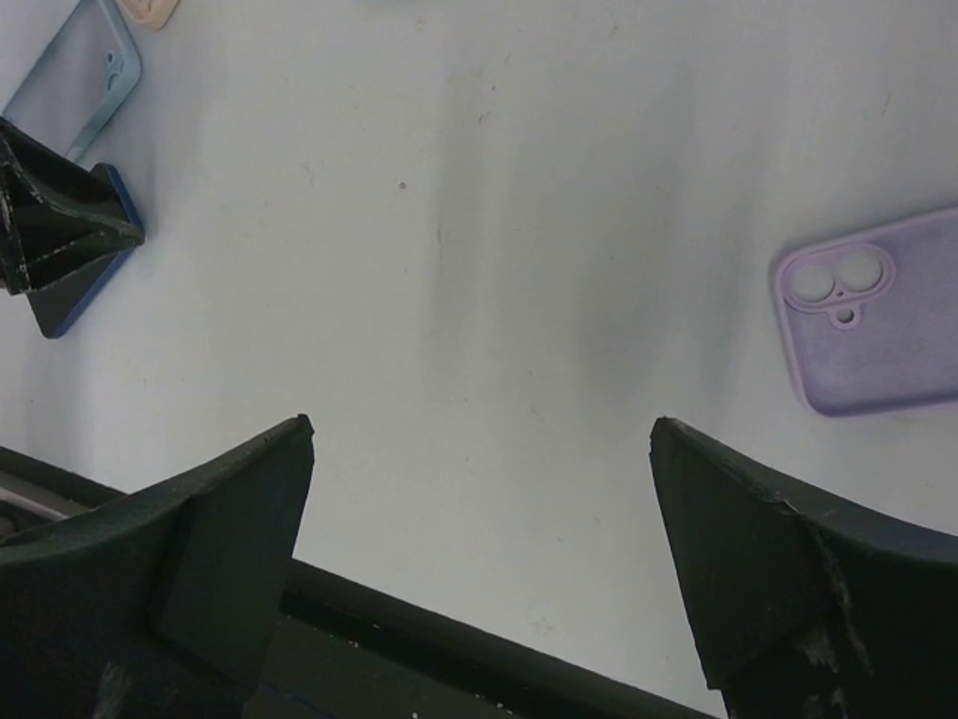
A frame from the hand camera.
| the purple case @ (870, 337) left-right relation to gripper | right |
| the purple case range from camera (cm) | 24.2 |
